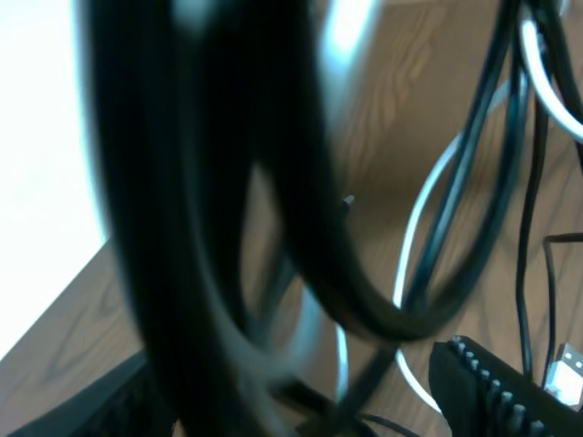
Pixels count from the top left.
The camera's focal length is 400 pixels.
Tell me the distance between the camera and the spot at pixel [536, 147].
Roughly 17.9 inches
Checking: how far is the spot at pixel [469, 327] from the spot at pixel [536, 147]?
Roughly 9.8 inches
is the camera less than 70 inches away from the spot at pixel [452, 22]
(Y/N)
Y
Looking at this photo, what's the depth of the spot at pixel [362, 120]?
Roughly 23.9 inches
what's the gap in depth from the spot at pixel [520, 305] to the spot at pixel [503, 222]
Roughly 2.4 inches
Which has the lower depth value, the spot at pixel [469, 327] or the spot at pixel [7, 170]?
The spot at pixel [469, 327]
